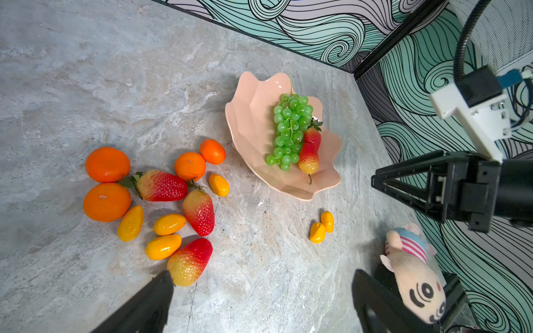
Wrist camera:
Are the parallel jaws to the left of the red strawberry at (187, 261)? Answer yes or no.
Answer: no
To move the pink fruit bowl at (256, 97) onto the spot where the red strawberry at (187, 261) is, which way and how far in camera left/right, up/down and forward/back? (in millimeters)
Answer: left by 76 millimetres; down by 238 millimetres; back by 152 millimetres
